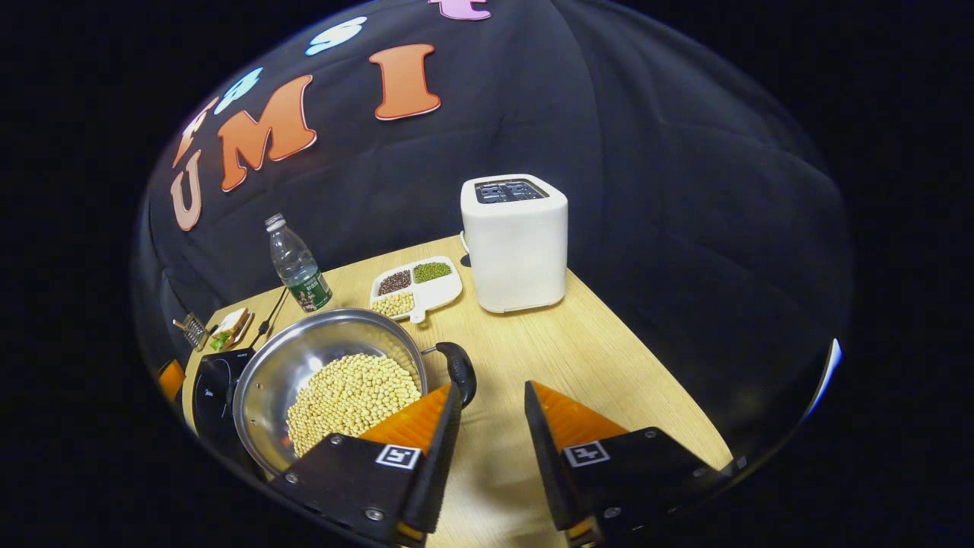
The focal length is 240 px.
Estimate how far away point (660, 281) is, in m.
0.560
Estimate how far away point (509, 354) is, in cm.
25.7
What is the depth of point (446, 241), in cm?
55.4
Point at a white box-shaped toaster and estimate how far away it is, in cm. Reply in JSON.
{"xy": [518, 243], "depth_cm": 25.0}
